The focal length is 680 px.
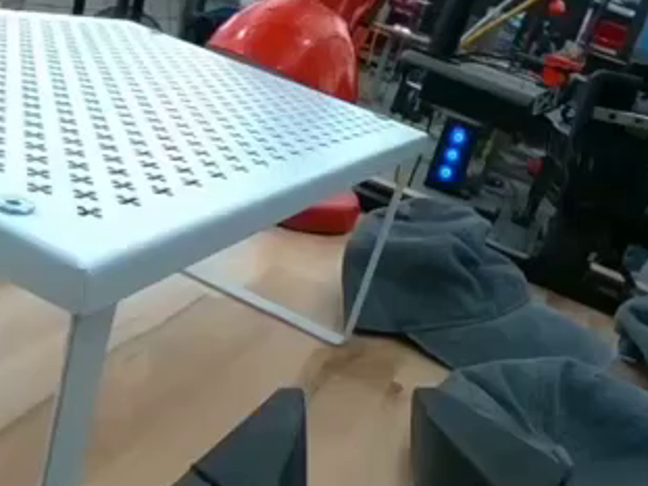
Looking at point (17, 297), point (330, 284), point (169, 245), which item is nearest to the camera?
point (169, 245)

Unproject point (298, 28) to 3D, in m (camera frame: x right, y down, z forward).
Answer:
(-0.019, -0.158, 0.513)

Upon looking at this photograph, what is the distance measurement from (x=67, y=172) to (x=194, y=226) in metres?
0.041

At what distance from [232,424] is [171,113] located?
175mm

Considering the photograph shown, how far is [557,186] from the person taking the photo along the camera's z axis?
0.726m

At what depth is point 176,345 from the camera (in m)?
0.421

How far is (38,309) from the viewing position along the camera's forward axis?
417 millimetres

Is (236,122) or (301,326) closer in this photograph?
(236,122)

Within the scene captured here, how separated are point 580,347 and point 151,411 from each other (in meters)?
0.319

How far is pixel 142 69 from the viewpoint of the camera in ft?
1.117

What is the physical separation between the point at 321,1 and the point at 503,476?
20.28 inches

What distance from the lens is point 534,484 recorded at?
0.070 m

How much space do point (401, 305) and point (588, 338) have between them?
0.474ft

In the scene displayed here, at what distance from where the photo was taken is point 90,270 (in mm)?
147

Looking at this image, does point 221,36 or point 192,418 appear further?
point 221,36

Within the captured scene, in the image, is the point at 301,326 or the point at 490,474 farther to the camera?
the point at 301,326

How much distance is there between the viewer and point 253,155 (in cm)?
26.0

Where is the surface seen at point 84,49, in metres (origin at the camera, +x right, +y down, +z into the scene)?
(-0.123, -0.099, 0.348)

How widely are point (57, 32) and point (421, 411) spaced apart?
343 millimetres

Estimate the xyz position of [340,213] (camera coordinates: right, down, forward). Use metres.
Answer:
(0.017, -0.030, 0.717)

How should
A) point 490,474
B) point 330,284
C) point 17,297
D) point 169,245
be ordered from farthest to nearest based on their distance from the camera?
point 330,284, point 17,297, point 169,245, point 490,474

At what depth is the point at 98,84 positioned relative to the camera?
28.9cm

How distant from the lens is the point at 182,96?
1.038ft
